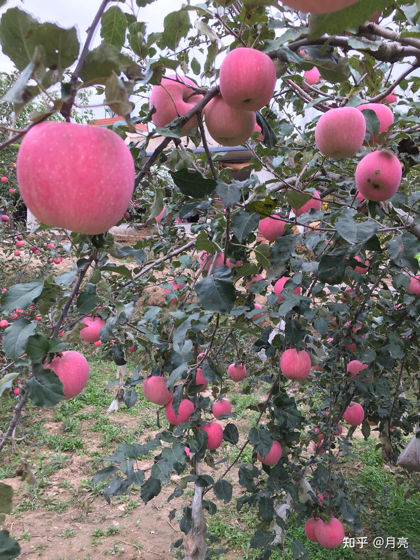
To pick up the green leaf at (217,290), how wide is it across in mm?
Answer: 61 mm.
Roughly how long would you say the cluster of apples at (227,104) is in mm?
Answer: 187 mm.
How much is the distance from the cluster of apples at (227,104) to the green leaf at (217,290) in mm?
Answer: 272 mm.
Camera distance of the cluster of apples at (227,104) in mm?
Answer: 662 mm.
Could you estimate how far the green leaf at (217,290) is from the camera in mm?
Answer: 708 mm.
